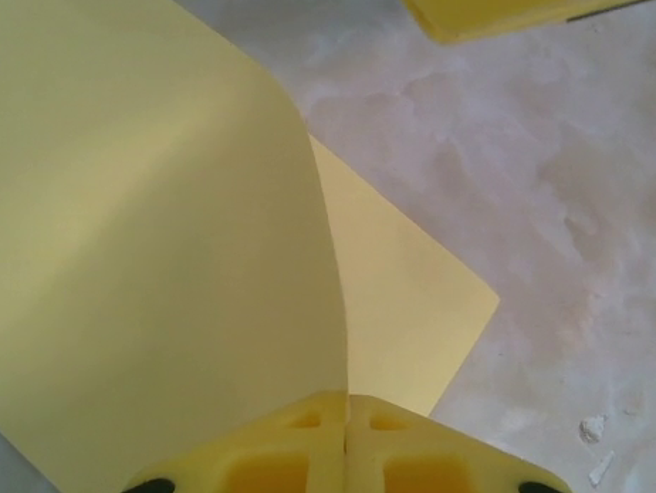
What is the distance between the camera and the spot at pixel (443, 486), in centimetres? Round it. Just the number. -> 7
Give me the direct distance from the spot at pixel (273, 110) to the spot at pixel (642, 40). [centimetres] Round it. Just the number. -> 16
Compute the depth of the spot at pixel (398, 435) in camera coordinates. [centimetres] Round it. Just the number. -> 8
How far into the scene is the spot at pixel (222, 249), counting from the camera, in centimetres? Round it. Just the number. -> 13
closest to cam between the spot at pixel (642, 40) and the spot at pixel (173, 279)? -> spot at pixel (173, 279)
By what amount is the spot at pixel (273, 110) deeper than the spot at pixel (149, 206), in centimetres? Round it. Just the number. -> 2
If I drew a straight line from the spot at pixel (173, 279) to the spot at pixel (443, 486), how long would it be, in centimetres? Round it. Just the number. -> 8
